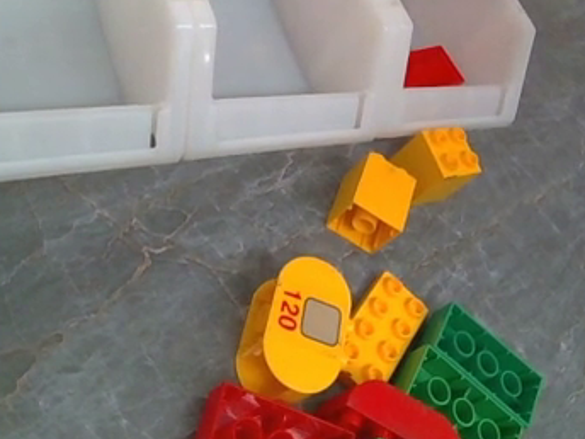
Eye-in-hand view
**Question:** If every pixel's x were replaced by width minus x, which side would the green plastic brick located at column 427, row 375 land on, left or right?
**Answer:** left

**Question:** Measuring the gap starting at the yellow brick located at column 439, row 157 and ending at the gripper, which direction would the ruler point, from the camera's view, right or left?
**Answer:** left

**Question:** Does dragging the green plastic brick located at column 427, row 375 rightward take it away from the middle of the image?
**Answer:** yes

